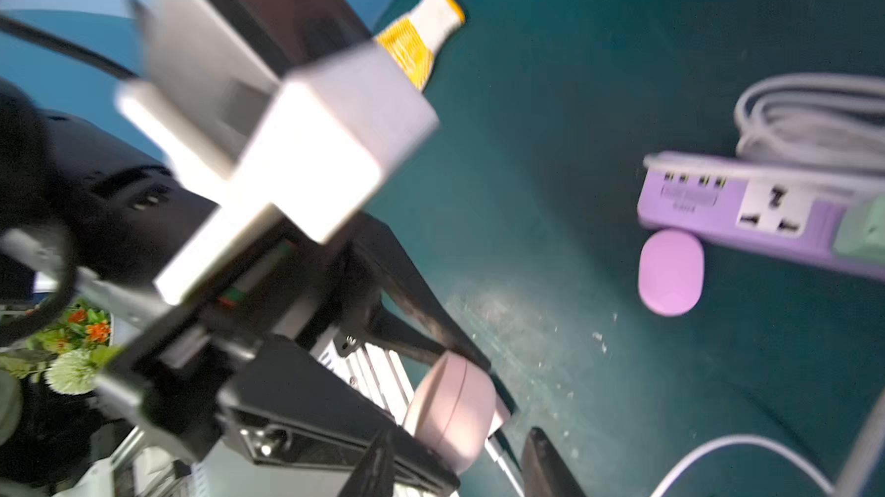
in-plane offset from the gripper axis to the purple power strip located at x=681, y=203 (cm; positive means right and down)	+16.9, -1.4
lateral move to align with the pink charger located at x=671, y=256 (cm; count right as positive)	+16.4
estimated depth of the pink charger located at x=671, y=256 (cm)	25.2
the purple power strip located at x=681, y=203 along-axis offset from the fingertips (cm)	18.0
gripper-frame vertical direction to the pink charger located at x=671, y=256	down
